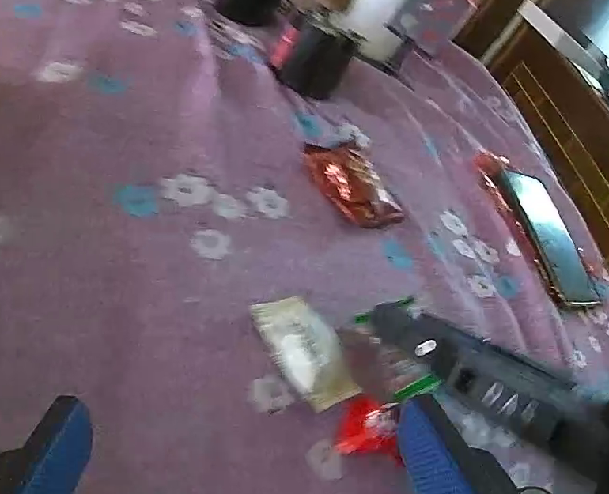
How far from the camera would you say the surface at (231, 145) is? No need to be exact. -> ~290 millimetres
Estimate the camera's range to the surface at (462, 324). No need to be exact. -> ~303 millimetres
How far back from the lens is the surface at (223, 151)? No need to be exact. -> ~283 millimetres
